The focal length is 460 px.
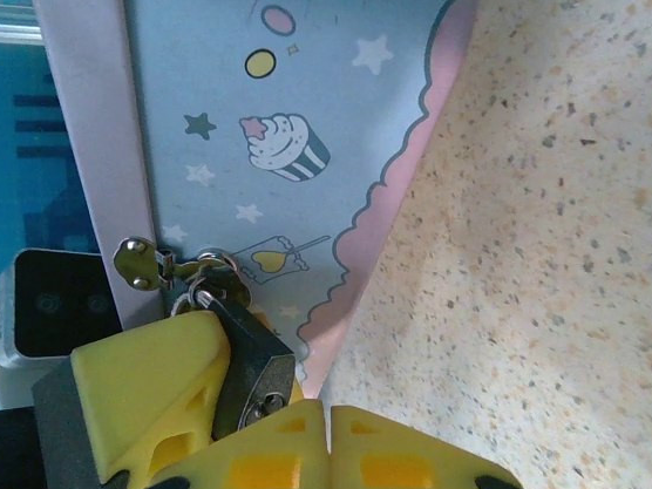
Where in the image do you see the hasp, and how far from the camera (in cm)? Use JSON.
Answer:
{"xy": [141, 263], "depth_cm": 11.7}

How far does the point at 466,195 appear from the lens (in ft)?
0.519

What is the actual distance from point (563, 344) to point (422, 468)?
7.4cm

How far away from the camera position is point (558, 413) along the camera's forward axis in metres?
0.126

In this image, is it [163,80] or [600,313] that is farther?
[600,313]

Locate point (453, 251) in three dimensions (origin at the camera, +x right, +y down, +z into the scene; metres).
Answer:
(0.047, 0.003, 0.168)

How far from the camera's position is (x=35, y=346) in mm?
158

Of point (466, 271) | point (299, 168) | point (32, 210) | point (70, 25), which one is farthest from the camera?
point (32, 210)

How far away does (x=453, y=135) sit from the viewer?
0.162 meters

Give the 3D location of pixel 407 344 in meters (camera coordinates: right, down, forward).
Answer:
(0.037, 0.045, 0.205)

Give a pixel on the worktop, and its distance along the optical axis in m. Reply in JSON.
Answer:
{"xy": [557, 265], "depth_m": 0.124}

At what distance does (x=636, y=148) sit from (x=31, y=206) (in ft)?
2.620

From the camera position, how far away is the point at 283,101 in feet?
0.302

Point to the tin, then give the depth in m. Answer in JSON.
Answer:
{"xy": [287, 89], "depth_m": 0.090}

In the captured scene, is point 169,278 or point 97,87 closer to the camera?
point 97,87

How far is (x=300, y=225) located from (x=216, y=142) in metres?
0.029

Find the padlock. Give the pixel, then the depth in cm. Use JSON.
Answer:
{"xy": [250, 353], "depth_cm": 10.4}

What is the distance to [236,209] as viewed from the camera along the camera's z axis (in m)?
0.109

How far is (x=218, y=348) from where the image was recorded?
0.350 feet

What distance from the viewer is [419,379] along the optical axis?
0.198 m

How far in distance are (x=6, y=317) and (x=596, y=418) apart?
0.188m
